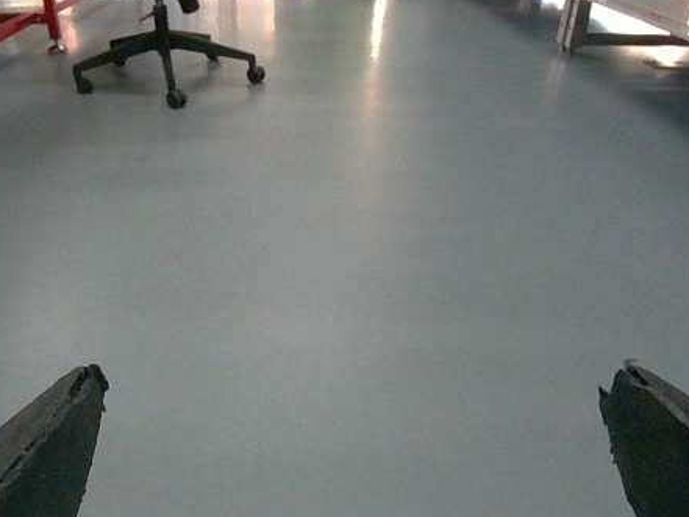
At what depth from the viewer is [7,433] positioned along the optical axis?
0.261 ft

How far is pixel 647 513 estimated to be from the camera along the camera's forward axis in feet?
0.309

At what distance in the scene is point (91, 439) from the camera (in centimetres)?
9.7

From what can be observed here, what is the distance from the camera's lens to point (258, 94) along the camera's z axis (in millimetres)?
2062

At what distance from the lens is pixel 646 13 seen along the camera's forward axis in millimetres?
1887

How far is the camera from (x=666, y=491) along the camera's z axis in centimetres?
8.9

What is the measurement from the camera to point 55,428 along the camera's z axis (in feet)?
0.270

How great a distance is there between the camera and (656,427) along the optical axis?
0.089 metres
